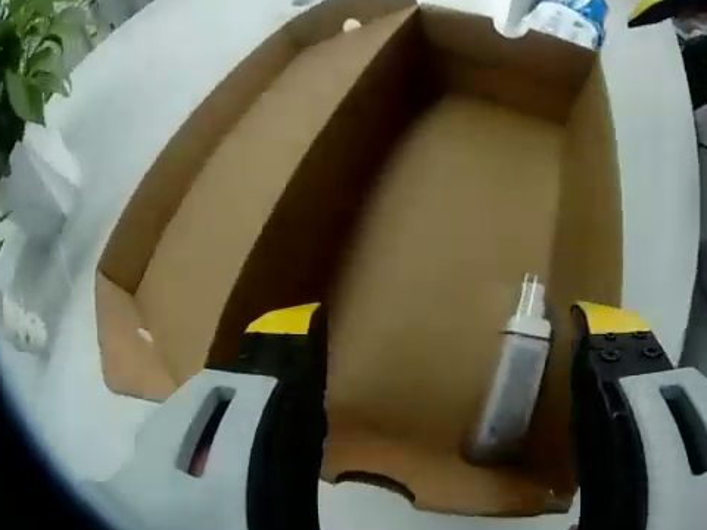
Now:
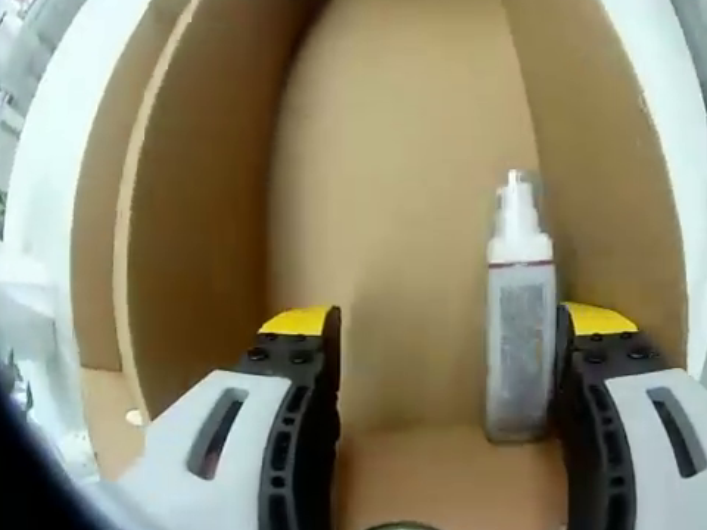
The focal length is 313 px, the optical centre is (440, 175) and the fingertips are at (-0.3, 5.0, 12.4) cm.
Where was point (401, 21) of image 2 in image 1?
[487, 136]
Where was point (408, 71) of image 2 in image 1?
[482, 178]
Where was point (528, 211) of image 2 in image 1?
[538, 302]
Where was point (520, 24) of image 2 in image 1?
[568, 167]
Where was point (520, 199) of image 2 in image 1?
[534, 293]
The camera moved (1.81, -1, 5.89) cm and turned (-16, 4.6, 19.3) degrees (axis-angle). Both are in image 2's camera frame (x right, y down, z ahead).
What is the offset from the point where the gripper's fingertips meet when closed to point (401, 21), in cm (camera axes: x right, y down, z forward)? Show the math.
In image 1: (487, 136)
Lens distortion: too large to triangulate
Depth ≈ 18.4 cm
Right of the camera ≈ -2.5 cm
Down from the camera ≈ -10.0 cm
Offset = (right, down, depth) − fingertips = (-2.5, -10.0, 18.4) − (-0.3, 5.0, 12.4) = (-2.2, -15.0, 6.0) cm
Between the fingers? no
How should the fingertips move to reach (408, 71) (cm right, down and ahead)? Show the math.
In image 1: (482, 178)
Lens distortion: small
Without the rotation = (482, 178) rotated by (16, -4.6, -19.3) degrees = (442, 80)
Parallax in x = 442 − 408 = 34 px
Pixels from centre = 442 − 440 = 2 px
Depth = (focal length × move right − pixels from centre × move ahead) / parallax = (313 × 1.81 − 2 × 5.89) / 34 = (566.53 − 11.78) / 34 = 554.75 / 34 = 16.3 cm
Right of the camera ≈ -1.7 cm
Down from the camera ≈ -5.6 cm
Offset = (right, down, depth) − fingertips = (-1.7, -5.6, 16.3) − (-0.3, 5.0, 12.4) = (-1.4, -10.6, 3.9) cm
Between the fingers? no
